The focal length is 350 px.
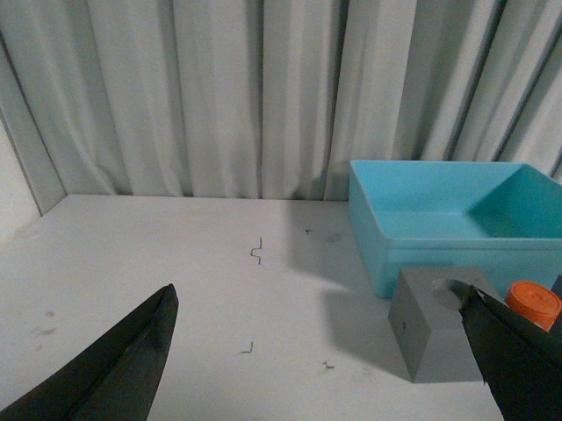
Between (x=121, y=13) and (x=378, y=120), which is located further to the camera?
(x=378, y=120)

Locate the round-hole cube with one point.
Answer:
(441, 323)

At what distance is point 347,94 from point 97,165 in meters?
0.473

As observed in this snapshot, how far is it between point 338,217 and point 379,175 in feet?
0.338

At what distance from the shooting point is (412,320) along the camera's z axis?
1.174 feet

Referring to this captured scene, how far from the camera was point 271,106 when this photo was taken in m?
0.572

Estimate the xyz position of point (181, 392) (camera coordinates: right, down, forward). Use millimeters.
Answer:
(-100, 178, 350)

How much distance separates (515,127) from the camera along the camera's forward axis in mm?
610

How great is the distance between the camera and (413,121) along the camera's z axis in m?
0.606

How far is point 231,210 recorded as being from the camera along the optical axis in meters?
0.652

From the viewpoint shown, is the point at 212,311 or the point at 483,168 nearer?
the point at 212,311

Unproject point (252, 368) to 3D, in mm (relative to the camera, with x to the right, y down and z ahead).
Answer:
(-30, 164, 375)

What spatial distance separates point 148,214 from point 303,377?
413 mm

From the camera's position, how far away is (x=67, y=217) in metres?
0.619

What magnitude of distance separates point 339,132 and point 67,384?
22.60 inches

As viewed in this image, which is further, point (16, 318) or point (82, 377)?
point (16, 318)

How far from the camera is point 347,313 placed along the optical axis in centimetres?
44.3

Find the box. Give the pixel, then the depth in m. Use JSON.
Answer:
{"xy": [457, 219], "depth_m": 0.637}

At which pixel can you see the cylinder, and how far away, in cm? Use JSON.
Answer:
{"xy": [535, 302], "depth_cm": 35.2}

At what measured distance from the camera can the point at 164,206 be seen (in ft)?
2.164
